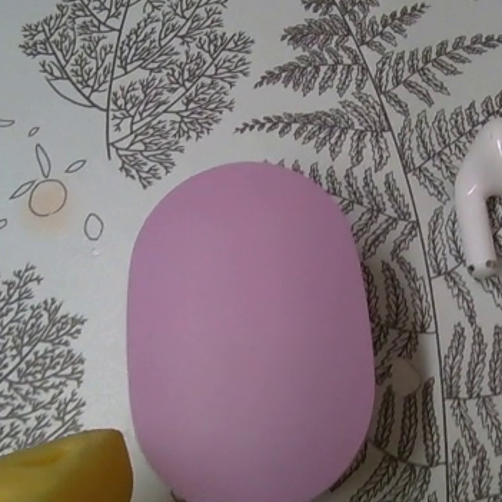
With sorted(objs, key=lambda o: -o.x), would the white earbuds at pixel column 501, row 185 appear after or before a detection at the image's centre column?

before

Swinging the camera left or right: which one points it more at the white earbuds at pixel column 501, row 185?

right

